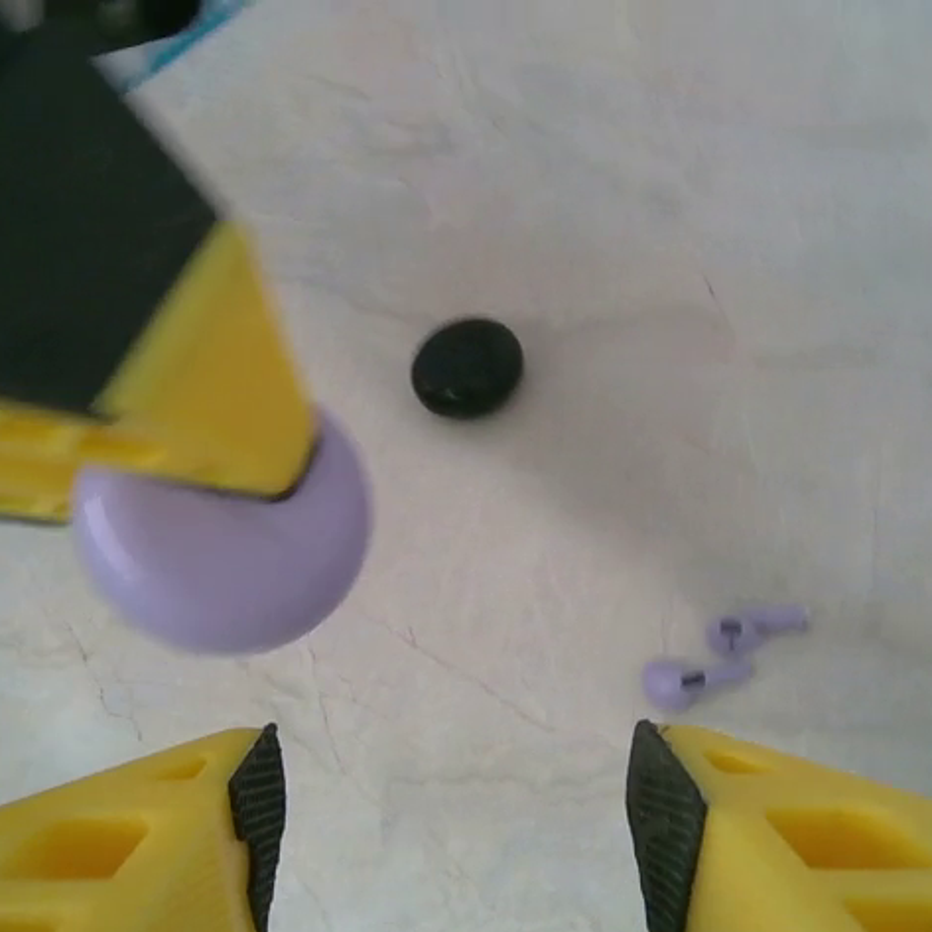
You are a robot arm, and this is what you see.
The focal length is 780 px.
Question: Is a gripper opening of 0.9 inches too small to fit around the black round disc? Format: JSON
Answer: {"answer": true}

Question: What horizontal direction, left or right, takes the black round disc to the small lavender earbud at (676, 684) in this picture? Format: JSON
Answer: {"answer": "right"}

Question: Ignoring left and right, is the small lavender earbud up or down from the black round disc in the picture? Format: JSON
Answer: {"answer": "down"}

